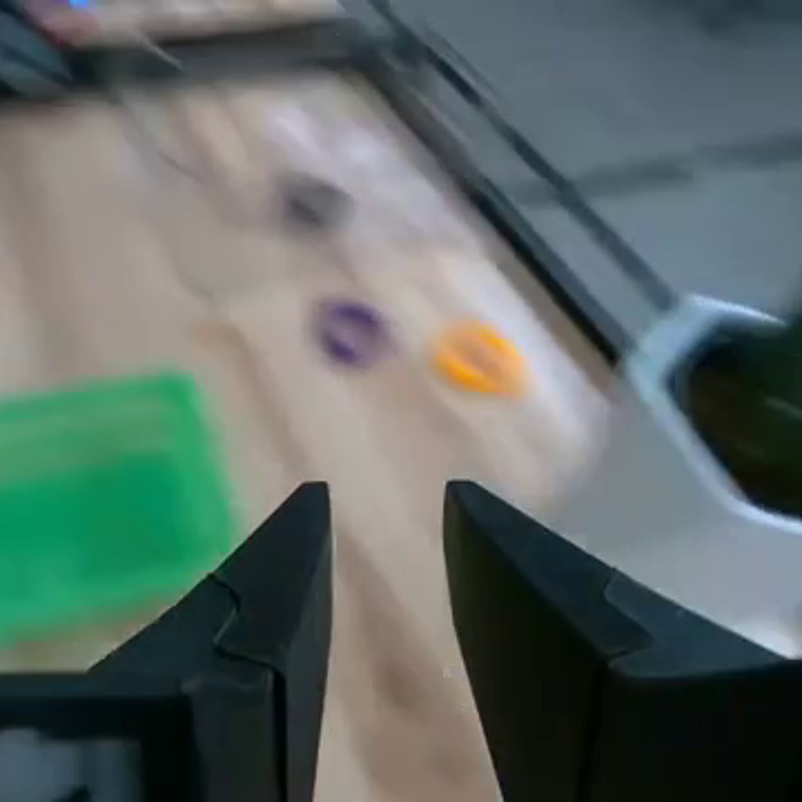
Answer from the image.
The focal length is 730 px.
**Question:** Does the purple keychain seen at (353, 335) measure less than 8 centimetres from side to side? True or false?
**Answer:** true

**Question:** distance from camera to the purple keychain seen at (353, 335) in centimetres?
**Answer:** 49.6 centimetres

**Question:** depth from camera for the green basket
Measure in centimetres.
**Answer:** 38.9 centimetres

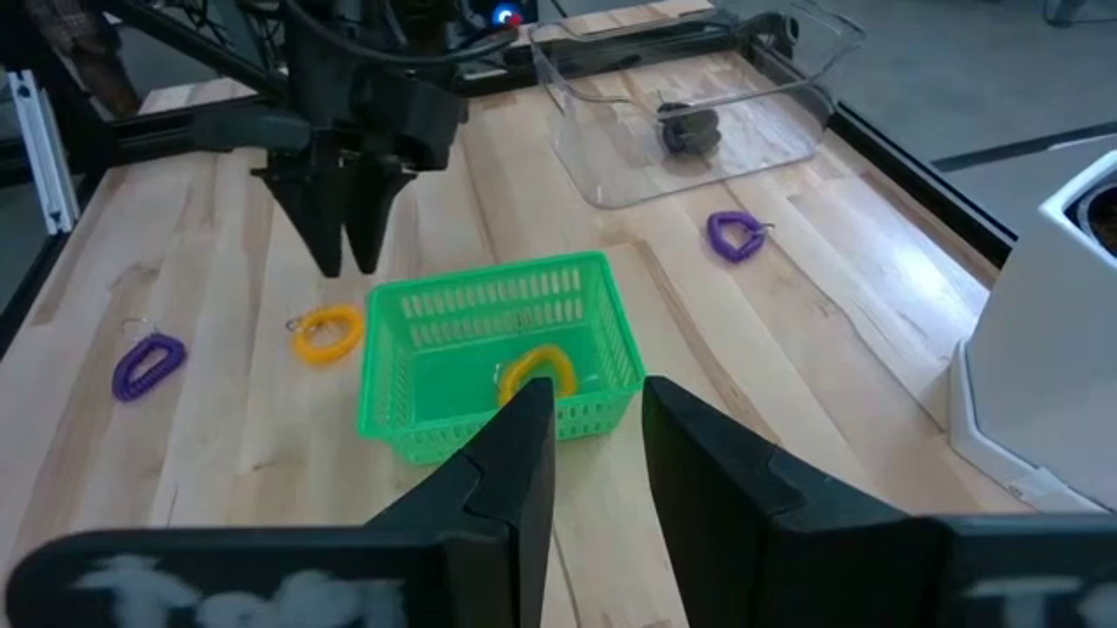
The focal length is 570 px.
**Question:** distance from camera to the green basket in centimetres?
**Answer:** 38.3 centimetres

**Question:** depth from camera for the orange spring keychain seen at (545, 354)
Measure in centimetres.
**Answer:** 36.8 centimetres

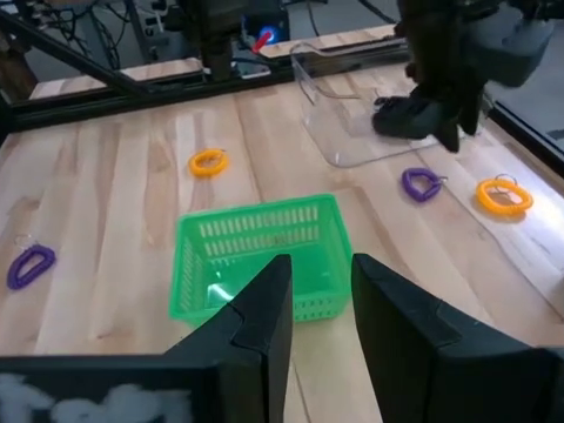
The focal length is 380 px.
**Question:** distance from camera to the purple keychain seen at (421, 195) in centimetres?
**Answer:** 43.9 centimetres

**Question:** depth from camera for the orange keychain seen at (499, 209)
Measure in centimetres.
**Answer:** 41.3 centimetres

